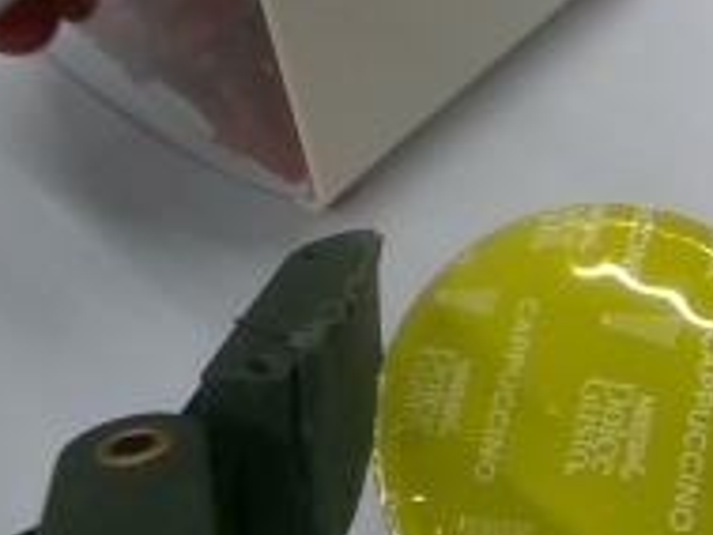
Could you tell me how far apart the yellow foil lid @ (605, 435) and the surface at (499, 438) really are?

1.1cm

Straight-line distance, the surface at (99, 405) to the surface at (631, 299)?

13.4cm

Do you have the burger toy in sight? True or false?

false

